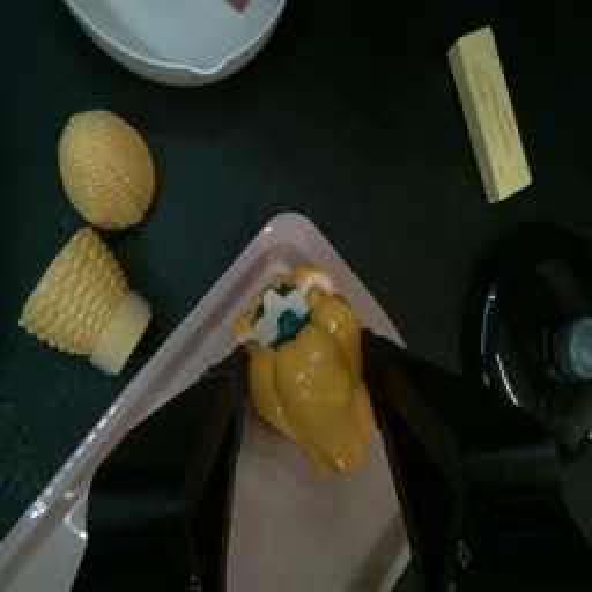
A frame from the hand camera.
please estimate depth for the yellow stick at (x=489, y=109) I'd estimate 25 centimetres.
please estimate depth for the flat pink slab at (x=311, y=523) I'd estimate 20 centimetres.
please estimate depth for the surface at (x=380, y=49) I'd estimate 23 centimetres.
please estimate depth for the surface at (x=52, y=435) I'd estimate 18 centimetres.
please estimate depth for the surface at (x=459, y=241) I'd estimate 24 centimetres.
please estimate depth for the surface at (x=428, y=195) I'd estimate 24 centimetres.
